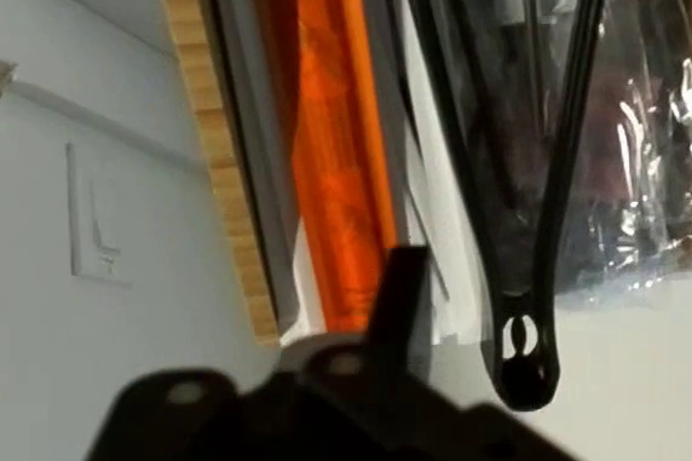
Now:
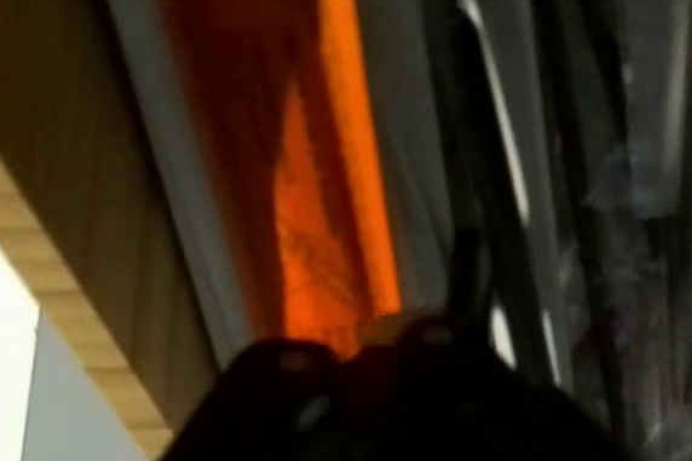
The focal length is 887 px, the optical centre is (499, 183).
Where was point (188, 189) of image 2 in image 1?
[240, 12]
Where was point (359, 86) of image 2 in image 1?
out of view
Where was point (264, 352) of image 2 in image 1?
on the gripper
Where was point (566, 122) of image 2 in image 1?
out of view
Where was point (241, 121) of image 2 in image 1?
out of view
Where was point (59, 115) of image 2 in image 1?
out of view
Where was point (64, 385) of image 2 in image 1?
out of view
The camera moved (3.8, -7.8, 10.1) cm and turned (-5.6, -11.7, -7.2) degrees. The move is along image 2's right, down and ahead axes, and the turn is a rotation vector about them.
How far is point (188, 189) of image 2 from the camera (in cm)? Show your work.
In image 1: (240, 12)
Lens distortion: small
Without the rotation = (240, 12) rotated by (5.6, 11.7, 7.2) degrees = (452, -92)
Parallax in y = -92 - 189 = -281 px
Pixels from centre = -92 - 183 = -275 px
Depth = (focal length * move down - pixels from centre * move ahead) / parallax = (887 * (-7.8) - (-275) * 10.1) / (-281) = (-6918.6 - (-2777.5)) / (-281) = -4141.1 / (-281) = 14.7 cm
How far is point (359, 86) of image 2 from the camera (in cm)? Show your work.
In image 1: out of view, so can't triangulate
Estimated depth ~ 13.1 cm
